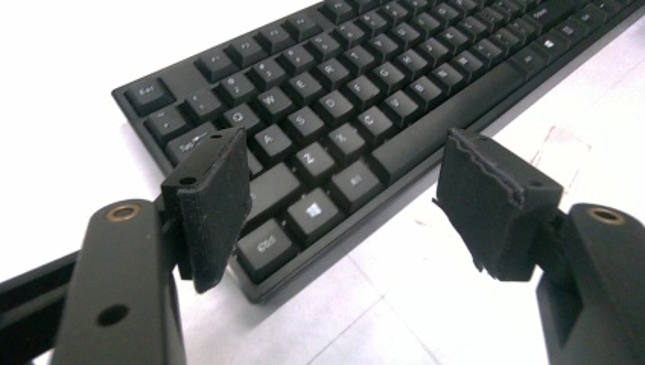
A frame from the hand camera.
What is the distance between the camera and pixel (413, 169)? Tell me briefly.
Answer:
I'd say 157 millimetres.
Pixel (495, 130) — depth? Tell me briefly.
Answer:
I'd say 191 millimetres.
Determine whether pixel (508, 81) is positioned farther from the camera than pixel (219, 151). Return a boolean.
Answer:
true
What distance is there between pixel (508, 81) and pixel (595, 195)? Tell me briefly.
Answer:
Roughly 77 millimetres.
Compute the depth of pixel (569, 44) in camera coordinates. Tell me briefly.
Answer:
Estimated at 209 millimetres.
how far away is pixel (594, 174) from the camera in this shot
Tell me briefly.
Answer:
181 millimetres from the camera.
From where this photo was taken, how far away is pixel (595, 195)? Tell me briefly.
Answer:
About 174 millimetres.
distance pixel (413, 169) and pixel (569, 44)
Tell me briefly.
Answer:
I get 151 millimetres.
